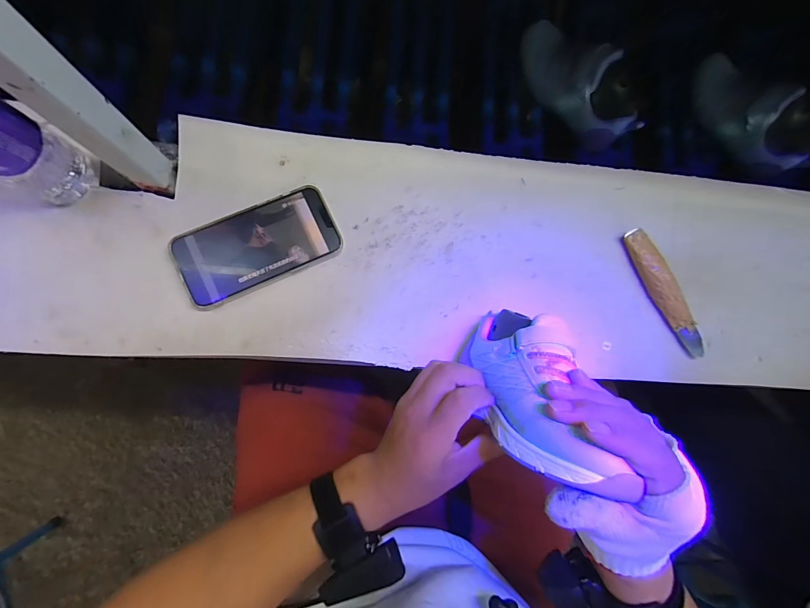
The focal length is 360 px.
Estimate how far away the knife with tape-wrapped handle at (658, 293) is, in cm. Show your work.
Edge pixels: (630, 230), (700, 357)
Actual size across the line of sight ≈ 17.4 cm
Size in the image = √((700 − 630)² + (357 − 230)²) = 145 px
Depth = focal length × actual size / size in the image = 360 × 17.4 / 145 = 43.2 cm
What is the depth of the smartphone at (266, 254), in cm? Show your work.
Edge pixels: (181, 277), (328, 211)
Actual size across the line of sight ≈ 17.0 cm
Size in the image = √((328 − 181)² + (277 − 211)²) = 161 px
Depth = focal length × actual size / size in the image = 360 × 17.0 / 161 = 38.0 cm
